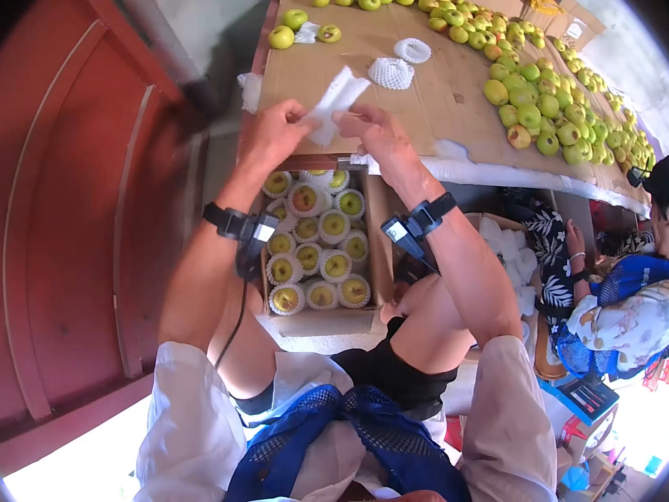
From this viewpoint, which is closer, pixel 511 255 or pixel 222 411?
pixel 222 411

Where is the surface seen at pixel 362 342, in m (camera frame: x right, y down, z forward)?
(0.095, 0.306, 0.820)

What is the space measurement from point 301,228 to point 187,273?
15.89 inches

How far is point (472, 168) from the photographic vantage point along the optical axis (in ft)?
1.450

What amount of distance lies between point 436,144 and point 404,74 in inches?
6.77

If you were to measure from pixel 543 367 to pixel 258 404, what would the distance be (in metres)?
0.879

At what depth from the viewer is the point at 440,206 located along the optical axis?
287mm

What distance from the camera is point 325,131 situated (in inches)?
14.21

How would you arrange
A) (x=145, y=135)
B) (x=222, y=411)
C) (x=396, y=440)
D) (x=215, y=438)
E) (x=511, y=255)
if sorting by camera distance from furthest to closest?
(x=511, y=255)
(x=145, y=135)
(x=222, y=411)
(x=396, y=440)
(x=215, y=438)

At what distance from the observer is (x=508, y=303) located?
267mm

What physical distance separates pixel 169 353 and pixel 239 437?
0.142m

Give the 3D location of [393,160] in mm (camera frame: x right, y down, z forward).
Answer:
(71, -109, 290)

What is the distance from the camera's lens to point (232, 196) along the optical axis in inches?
11.16

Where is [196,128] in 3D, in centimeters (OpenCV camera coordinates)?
(-54.8, -49.9, 84.0)

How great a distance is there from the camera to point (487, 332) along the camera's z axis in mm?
279

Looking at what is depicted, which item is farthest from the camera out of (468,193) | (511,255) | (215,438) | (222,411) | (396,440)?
(468,193)

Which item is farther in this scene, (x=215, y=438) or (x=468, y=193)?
(x=468, y=193)

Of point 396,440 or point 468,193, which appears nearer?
point 396,440

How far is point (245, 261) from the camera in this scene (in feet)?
2.636

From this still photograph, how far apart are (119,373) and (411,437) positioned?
622 mm

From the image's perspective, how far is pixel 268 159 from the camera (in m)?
0.297

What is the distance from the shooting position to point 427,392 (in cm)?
42.2

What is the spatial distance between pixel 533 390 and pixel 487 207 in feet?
2.433
